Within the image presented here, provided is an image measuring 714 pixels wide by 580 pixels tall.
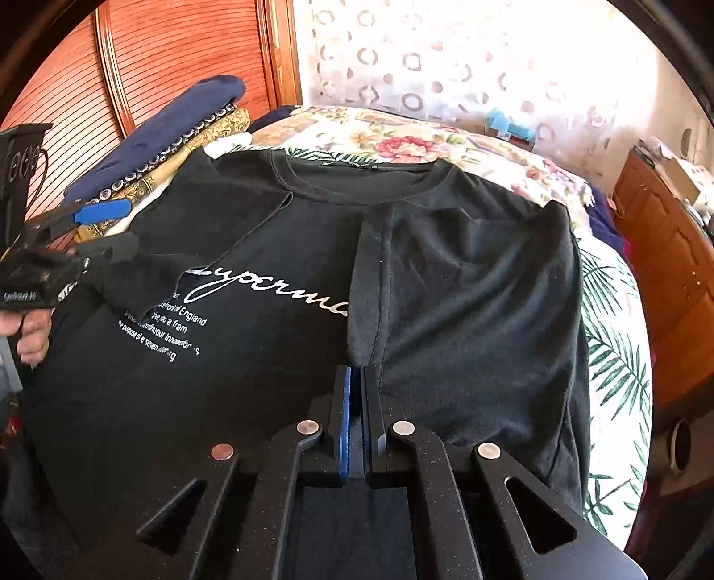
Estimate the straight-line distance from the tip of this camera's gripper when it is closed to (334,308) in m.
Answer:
0.05

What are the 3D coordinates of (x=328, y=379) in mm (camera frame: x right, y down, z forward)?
(-14, 37, 138)

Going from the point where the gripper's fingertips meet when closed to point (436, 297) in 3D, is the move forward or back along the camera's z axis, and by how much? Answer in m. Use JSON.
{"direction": "forward", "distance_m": 0.031}

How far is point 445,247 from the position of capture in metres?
0.19

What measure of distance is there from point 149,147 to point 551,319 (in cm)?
41.6

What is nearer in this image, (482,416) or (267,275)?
(482,416)

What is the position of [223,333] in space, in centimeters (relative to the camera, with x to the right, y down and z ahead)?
(-7.9, 1.6, 15.4)

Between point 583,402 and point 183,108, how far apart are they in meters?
0.48

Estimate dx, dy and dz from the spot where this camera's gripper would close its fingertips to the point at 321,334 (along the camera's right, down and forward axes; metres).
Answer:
(-0.021, -0.020, 0.026)

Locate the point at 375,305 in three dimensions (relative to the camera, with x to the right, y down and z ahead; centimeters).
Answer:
(1.0, 0.0, 15.5)

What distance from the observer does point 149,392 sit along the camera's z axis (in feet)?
0.41

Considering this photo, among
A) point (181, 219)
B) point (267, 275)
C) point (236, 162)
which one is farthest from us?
point (236, 162)

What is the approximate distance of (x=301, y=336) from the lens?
0.507 ft

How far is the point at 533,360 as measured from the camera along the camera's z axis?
13.7 centimetres

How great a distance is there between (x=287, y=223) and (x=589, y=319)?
0.26 metres

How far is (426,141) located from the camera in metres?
0.82

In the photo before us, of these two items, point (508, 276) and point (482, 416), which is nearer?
point (482, 416)

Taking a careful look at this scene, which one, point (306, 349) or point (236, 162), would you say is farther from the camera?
point (236, 162)

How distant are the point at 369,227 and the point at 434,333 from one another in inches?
3.65

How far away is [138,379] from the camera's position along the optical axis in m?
0.13

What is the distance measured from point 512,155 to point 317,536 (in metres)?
1.16

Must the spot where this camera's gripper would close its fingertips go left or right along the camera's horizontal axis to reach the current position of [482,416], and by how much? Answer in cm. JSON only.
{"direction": "right", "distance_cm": 6.0}

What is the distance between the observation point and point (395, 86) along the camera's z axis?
1379 millimetres

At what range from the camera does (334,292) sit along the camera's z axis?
6.83 inches

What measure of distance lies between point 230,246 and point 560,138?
1.94 metres

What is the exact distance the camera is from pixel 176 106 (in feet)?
0.74

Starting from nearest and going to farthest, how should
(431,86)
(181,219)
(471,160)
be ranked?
(181,219) → (471,160) → (431,86)
